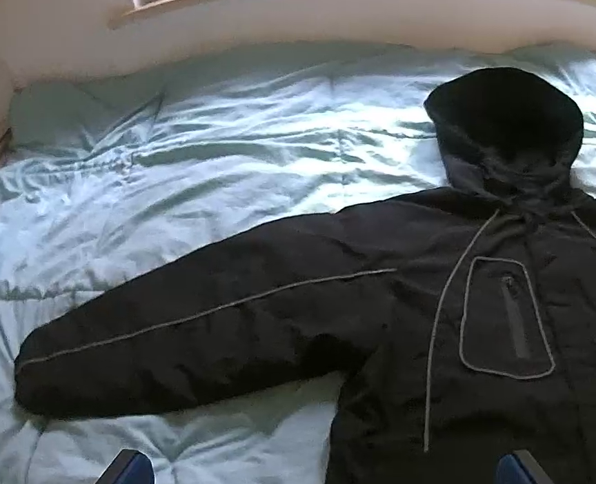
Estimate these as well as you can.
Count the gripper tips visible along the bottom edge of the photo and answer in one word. Two
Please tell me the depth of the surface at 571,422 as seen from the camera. Around 31.3 centimetres.
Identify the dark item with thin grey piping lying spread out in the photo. It is a black hooded jacket.
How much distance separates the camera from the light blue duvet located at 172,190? Around 62.4 centimetres.
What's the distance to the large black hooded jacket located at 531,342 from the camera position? Around 39.5 centimetres.
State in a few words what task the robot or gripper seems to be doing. Folding a garment
